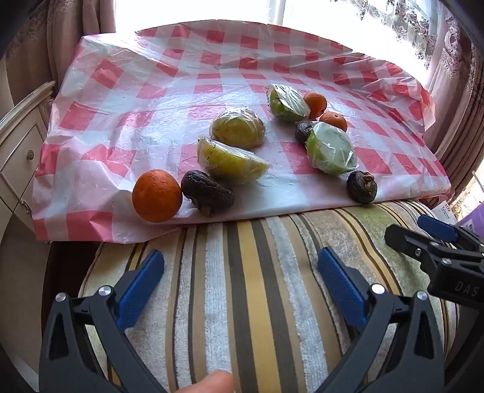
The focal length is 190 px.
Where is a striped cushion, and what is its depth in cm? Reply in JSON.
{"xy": [241, 300], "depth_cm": 9.0}
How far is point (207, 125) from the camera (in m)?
0.226
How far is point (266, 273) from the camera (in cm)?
10.4
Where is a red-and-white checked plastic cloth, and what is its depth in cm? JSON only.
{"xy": [135, 102], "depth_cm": 26.6}
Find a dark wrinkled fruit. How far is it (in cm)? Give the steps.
Position in the image: (210, 197)
Edges: (181, 179), (227, 208)
Apparent span = √((227 - 181)² + (208 - 179)²) = 54 px
Actual span ≈ 3.8 cm
Depth = focal length × actual span / apparent span = 190 × 3.8 / 54 = 13.4 cm
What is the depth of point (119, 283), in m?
0.071
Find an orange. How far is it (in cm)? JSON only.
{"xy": [157, 197], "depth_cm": 11.4}
